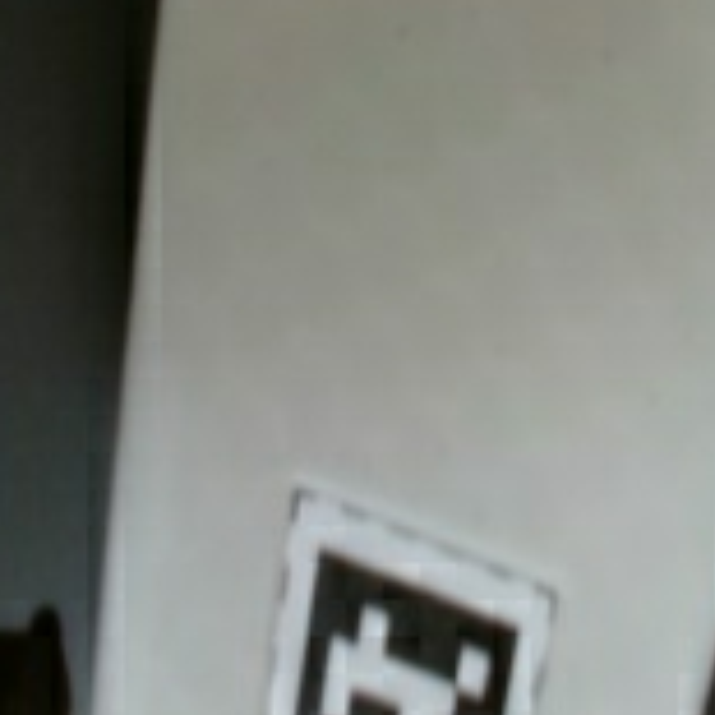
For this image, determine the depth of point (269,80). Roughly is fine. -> 6 cm
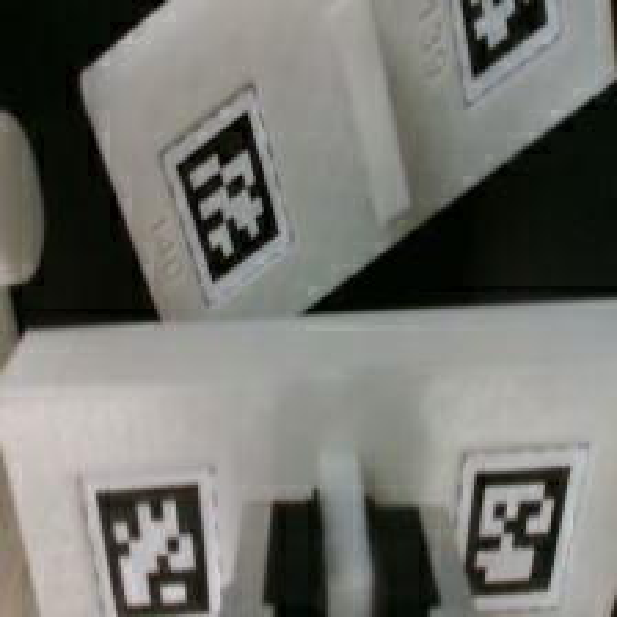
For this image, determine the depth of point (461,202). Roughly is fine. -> 13 cm
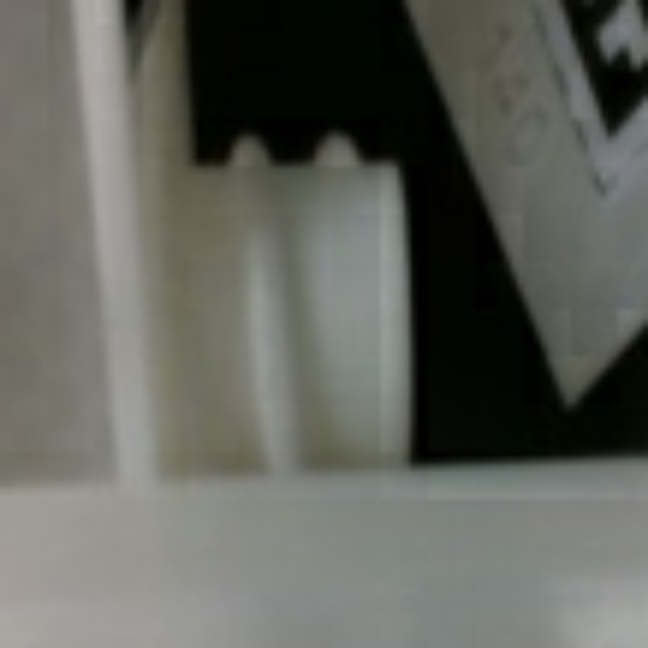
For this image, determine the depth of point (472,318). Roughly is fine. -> 13 cm
